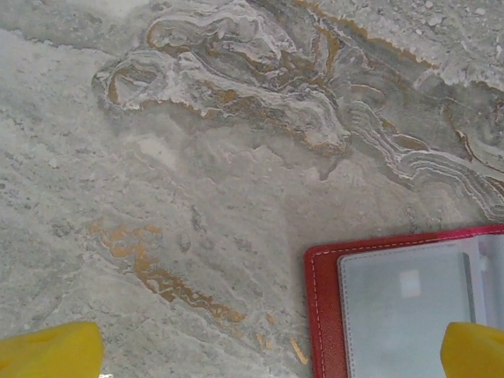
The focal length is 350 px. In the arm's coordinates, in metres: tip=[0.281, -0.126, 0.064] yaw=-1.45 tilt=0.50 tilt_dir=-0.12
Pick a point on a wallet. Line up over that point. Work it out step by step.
Wallet: at (384, 295)
Where the gripper would land: (255, 301)
Error right in the image: about 0.054 m
Error up in the image: about 0.003 m
Image right, in the arm's axes = (cos(yaw), sin(yaw)) = (cos(-1.45), sin(-1.45)) = (0.121, -0.993)
Image up, in the arm's axes = (-sin(yaw), cos(yaw)) = (0.993, 0.121)
Move = error right * image right + error up * image up = 0.054 * (0.121, -0.993) + 0.003 * (0.993, 0.121) = (0.010, -0.053) m
Target = tip + move = (0.281, -0.126) + (0.010, -0.053) = (0.291, -0.179) m
Length of the move = sqrt(0.010^2 + (-0.053)^2) = 0.054 m
Lined up already (within 0.02 m)? 0.054 >= 0.02, so no
